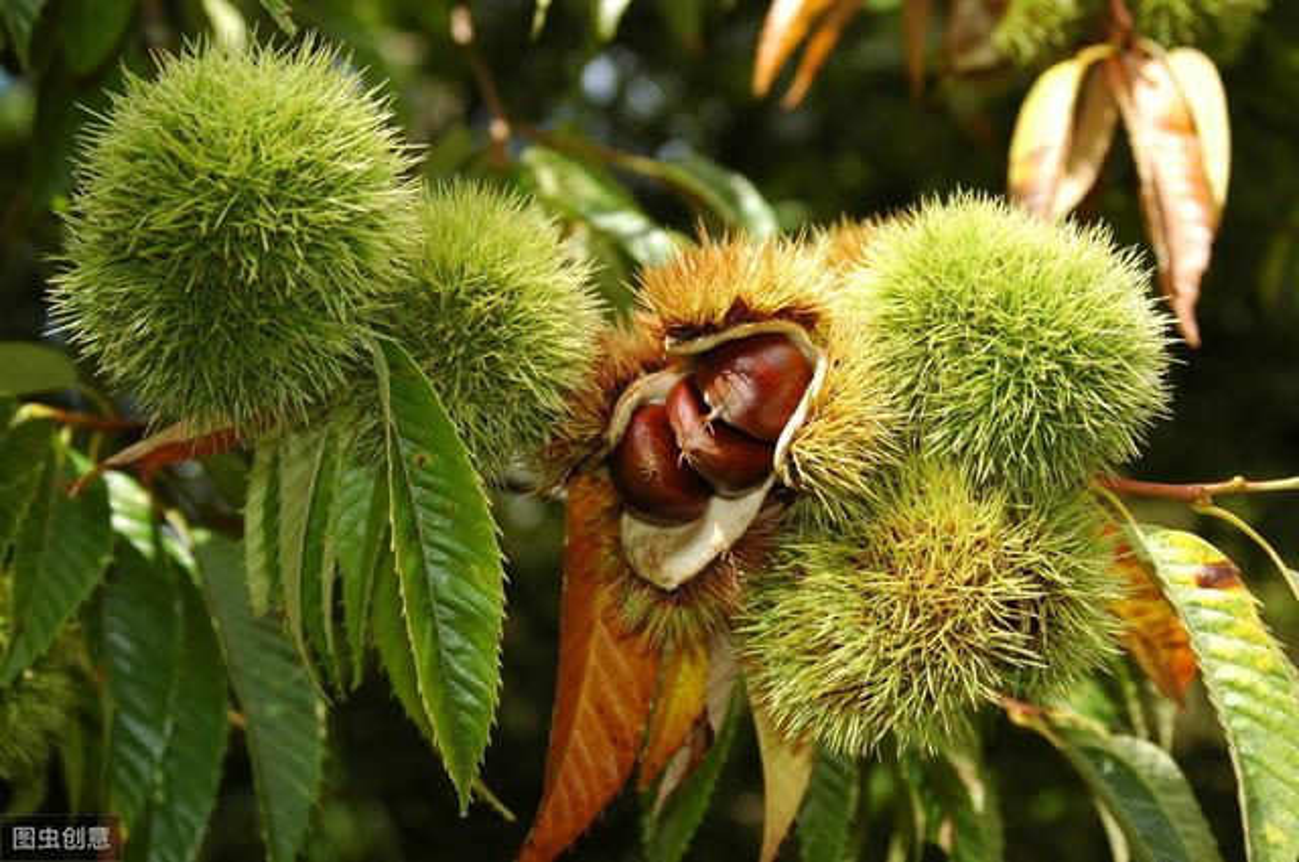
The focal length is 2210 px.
In this picture, how far from the camera is the brown chestnut nut @ (656, 471)? Tell me briefly.

The depth of the brown chestnut nut @ (656, 471) is 44.3 cm.

Estimate the distance that separates the spiky green burr @ (236, 236) and the yellow leaf @ (1168, 177). Use a full sentence.

A string stretched from the spiky green burr @ (236, 236) to the yellow leaf @ (1168, 177) would measure 23.3 cm.

When you look at this photo, can you tell me which of the two, the yellow leaf @ (1168, 177) or the surface at (650, 435), is positioned farther away from the camera that took it? Use a full sentence.

Comparing the yellow leaf @ (1168, 177) with the surface at (650, 435), the object at greater depth is the yellow leaf @ (1168, 177).

Does the spiky green burr @ (236, 236) lie beyond 20 cm of the camera? Return a boolean.

True

Give me the range from the camera to the green leaf @ (445, 564). Use a full sentence.

From the viewpoint of this photo, the green leaf @ (445, 564) is 41.1 cm away.

depth check: the surface at (1174, 21) beyond the surface at (622, 343)? Return a boolean.

True

